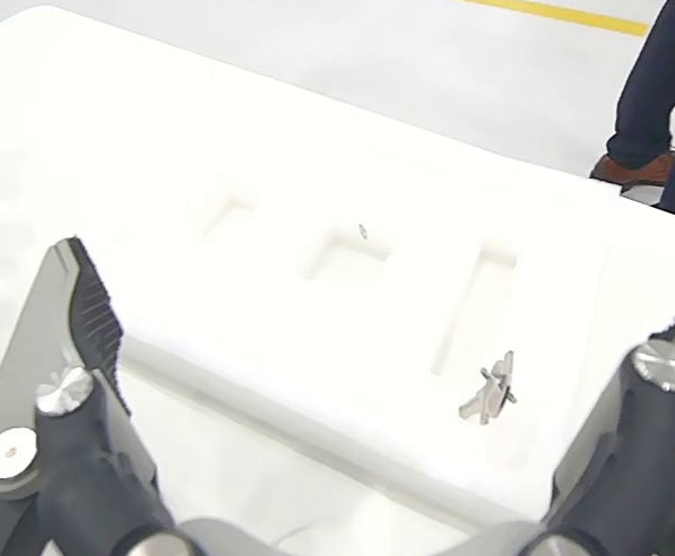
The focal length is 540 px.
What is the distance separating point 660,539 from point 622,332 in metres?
0.26

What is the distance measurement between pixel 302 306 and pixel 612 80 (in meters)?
1.56

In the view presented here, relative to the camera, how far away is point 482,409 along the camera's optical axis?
0.25 metres

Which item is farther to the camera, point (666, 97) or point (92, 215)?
point (666, 97)

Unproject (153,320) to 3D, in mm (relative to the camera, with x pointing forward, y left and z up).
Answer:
(314, 105, -24)

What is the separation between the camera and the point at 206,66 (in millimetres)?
533

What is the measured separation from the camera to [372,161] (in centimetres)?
37.5

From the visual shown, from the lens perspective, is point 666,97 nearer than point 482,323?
No

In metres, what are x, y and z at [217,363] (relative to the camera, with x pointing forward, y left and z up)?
(0.295, 0.065, -0.045)

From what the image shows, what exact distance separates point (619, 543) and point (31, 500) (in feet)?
0.27

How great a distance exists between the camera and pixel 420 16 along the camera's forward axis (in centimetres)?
184.6

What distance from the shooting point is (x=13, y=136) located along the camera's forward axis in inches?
19.70

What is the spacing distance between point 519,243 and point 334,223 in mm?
116

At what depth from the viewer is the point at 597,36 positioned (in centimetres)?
165.2

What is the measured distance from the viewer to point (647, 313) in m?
0.31

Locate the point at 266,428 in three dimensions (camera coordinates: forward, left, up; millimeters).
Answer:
(307, 41, -82)

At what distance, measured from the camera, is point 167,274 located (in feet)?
1.08

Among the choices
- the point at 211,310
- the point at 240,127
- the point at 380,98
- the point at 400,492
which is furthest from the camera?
the point at 380,98

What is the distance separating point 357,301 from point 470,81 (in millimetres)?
1444

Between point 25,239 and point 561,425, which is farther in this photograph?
point 25,239

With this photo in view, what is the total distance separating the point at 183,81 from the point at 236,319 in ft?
1.04

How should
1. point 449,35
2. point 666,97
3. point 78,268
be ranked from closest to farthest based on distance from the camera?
point 78,268, point 666,97, point 449,35

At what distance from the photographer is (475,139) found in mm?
1390
